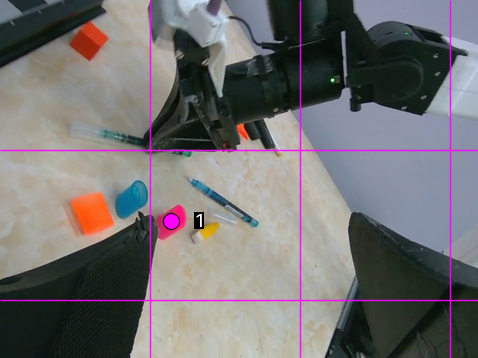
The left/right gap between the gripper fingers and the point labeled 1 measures eight centimetres left.
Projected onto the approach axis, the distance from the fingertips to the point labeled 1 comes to nine centimetres.
